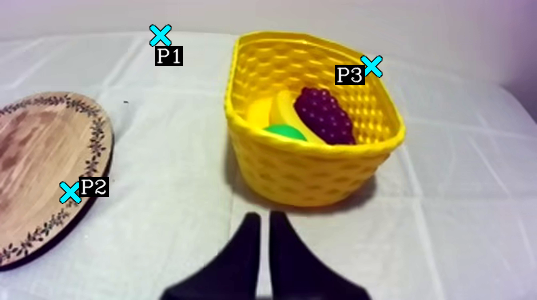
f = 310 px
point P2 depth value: 0.29 m
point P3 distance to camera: 0.38 m
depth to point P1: 0.58 m
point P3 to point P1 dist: 0.44 m
